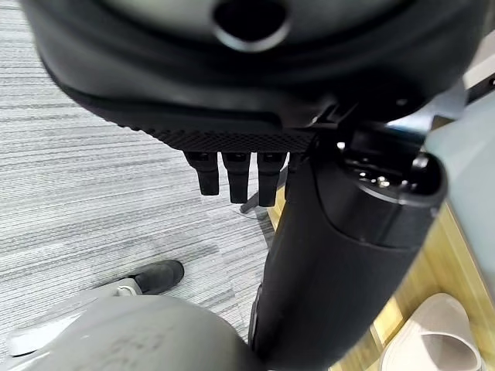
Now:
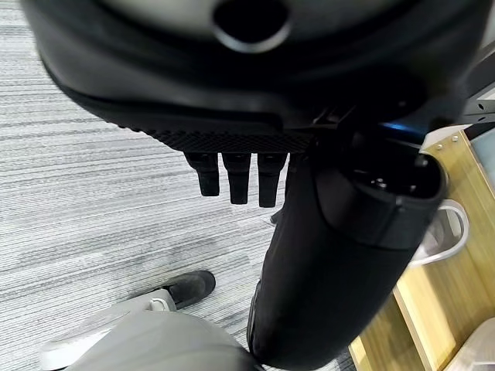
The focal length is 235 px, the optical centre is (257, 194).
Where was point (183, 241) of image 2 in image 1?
[150, 231]
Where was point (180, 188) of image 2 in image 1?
[147, 178]
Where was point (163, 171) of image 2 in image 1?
[128, 160]
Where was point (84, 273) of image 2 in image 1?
[44, 264]
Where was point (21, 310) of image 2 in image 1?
out of view
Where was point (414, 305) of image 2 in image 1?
hidden
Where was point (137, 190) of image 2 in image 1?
[100, 179]
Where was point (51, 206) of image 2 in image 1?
[7, 196]
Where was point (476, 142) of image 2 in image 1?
hidden
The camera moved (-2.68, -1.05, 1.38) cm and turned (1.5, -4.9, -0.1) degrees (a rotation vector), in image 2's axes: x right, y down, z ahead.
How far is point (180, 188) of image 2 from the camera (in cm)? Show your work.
Match in image 1: (147, 178)
Lens distortion: small
Corrected for the turn = (147, 178) rotated by (-1.5, 4.9, 0.1) degrees = (171, 184)
Parallax in x = 171 − 180 = -9 px, too small to triangulate
Estimated depth ≈ 56.5 cm
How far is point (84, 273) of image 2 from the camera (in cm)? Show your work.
Match in image 1: (44, 264)
Lens distortion: small
Corrected for the turn = (44, 264) rotated by (-1.5, 4.9, 0.1) degrees = (76, 265)
Parallax in x = 76 − 84 = -8 px, too small to triangulate
Estimated depth ≈ 47.5 cm
